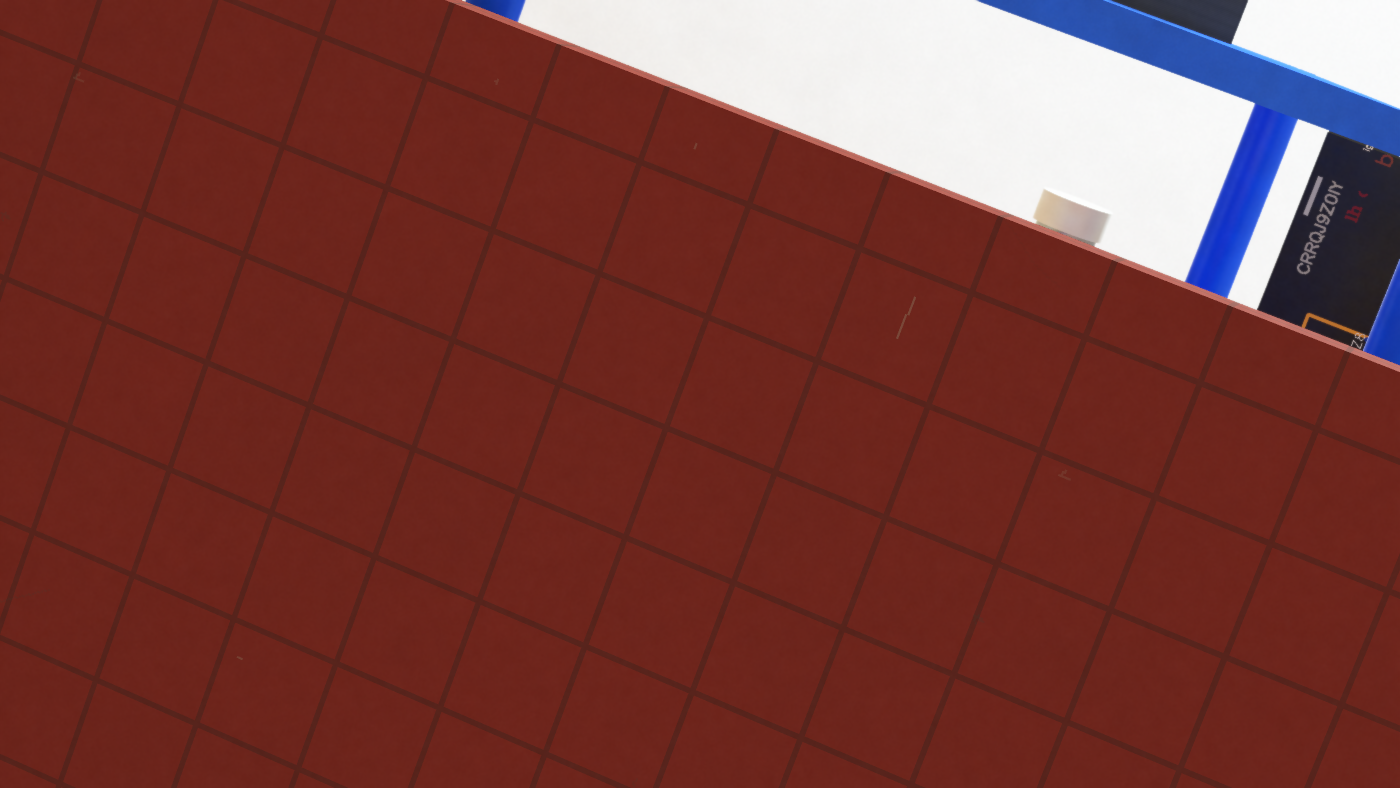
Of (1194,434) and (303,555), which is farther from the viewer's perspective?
(303,555)

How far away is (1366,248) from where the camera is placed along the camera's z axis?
1.321 meters

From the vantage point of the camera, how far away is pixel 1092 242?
56.34 inches

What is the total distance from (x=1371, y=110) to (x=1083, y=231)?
40.4 cm

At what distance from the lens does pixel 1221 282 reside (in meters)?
1.201

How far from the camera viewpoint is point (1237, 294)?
162.25 inches

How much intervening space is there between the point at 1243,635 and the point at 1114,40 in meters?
0.226

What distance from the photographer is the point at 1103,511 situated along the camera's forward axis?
85.2 centimetres

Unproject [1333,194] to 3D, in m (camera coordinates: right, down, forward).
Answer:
(0.238, -0.075, 1.323)

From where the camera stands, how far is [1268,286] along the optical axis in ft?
4.369

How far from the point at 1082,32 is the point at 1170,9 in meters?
0.106

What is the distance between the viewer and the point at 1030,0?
1.000 meters

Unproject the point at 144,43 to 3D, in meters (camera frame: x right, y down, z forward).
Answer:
(-0.142, -0.090, 0.901)

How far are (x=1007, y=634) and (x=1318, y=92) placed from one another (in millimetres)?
239

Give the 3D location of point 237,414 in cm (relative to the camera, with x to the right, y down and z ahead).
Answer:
(-11.8, 0.5, 90.2)

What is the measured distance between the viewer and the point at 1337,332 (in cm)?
132.6

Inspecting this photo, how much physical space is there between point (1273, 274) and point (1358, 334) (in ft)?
0.128

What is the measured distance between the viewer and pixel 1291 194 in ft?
13.460
